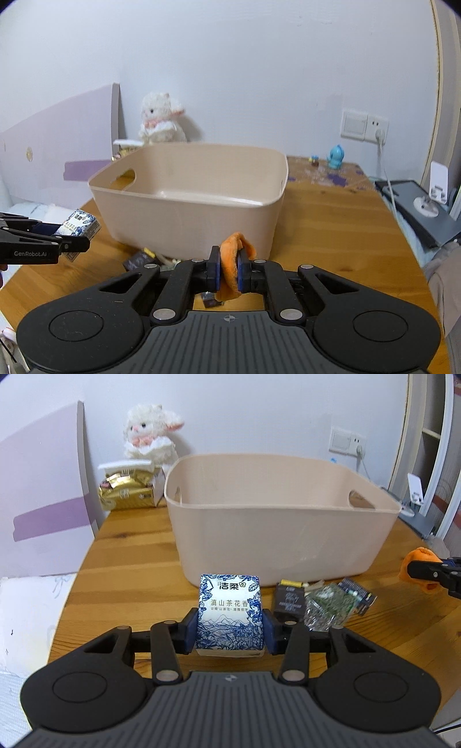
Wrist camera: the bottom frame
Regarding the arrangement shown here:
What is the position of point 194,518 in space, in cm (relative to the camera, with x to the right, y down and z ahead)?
(-3.2, -3.8, 18.4)

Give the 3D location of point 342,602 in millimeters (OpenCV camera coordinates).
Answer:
(125, 46, 218)

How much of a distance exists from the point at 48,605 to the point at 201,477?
24.84 inches

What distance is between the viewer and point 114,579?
27.4 centimetres

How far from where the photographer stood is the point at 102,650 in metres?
0.077

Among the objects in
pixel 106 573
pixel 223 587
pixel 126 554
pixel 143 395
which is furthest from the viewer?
pixel 143 395

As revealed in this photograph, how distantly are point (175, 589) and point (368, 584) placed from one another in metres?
0.278

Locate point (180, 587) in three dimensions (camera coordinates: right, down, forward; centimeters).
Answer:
(-6.4, 3.3, 26.9)

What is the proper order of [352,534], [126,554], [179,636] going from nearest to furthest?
[179,636] → [352,534] → [126,554]

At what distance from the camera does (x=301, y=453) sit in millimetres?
641

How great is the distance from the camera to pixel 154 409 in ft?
1.353

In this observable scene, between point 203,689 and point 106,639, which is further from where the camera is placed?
point 106,639

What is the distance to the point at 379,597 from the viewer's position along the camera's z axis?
0.256m

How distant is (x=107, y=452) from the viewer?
52.2cm

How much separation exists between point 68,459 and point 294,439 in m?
0.703

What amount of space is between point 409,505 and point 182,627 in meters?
0.940

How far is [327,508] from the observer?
182mm

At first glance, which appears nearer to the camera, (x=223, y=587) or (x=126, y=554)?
(x=223, y=587)

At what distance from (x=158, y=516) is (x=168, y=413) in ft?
0.954

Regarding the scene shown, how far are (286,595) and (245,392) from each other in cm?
59.1

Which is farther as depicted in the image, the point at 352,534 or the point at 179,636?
the point at 352,534

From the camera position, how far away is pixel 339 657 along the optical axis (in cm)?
6.6

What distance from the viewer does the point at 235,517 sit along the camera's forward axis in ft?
0.600
